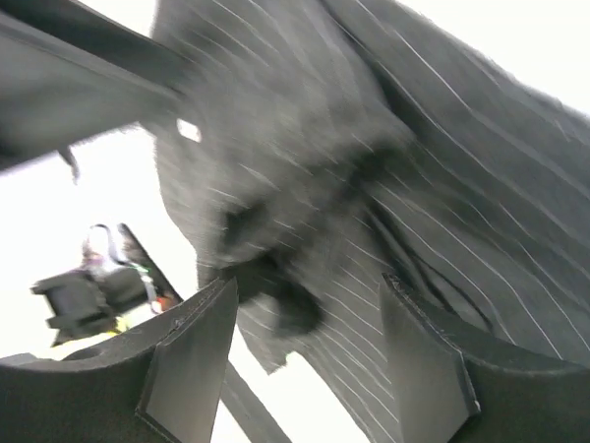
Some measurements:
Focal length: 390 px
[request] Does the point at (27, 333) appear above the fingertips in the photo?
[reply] nope
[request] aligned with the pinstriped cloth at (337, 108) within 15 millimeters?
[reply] nope
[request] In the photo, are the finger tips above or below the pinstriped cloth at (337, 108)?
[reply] below
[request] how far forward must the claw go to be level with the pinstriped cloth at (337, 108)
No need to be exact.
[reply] about 0.07 meters
